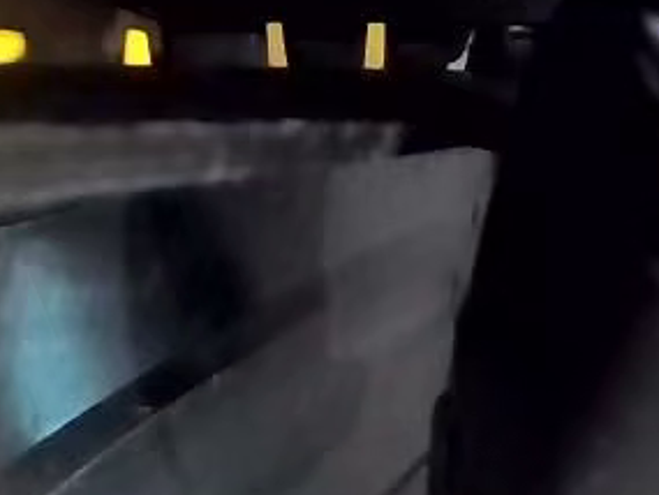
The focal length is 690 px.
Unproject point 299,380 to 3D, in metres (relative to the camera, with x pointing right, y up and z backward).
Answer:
(-0.005, -0.021, -0.111)

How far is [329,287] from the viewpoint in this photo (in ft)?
0.329

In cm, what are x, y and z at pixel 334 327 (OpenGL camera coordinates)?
(0.1, -1.2, -10.6)

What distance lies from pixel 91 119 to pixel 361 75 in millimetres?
45

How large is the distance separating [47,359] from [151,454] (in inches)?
1.04

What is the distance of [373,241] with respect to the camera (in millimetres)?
101

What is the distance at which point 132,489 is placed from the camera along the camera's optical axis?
3.75 inches

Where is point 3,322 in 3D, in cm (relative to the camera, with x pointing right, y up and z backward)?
(-3.2, -0.7, -6.9)

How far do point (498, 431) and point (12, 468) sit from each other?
5.3 centimetres

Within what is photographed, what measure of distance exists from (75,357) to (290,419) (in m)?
0.045

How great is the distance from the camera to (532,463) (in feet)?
0.219

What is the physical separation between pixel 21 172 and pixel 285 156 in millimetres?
33

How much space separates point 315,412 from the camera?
0.118 meters

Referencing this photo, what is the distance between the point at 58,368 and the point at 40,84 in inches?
1.37

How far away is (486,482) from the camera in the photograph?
0.073 meters

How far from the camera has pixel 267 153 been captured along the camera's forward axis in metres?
0.079

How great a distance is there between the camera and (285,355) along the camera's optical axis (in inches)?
4.13

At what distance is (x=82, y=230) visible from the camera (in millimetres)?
69
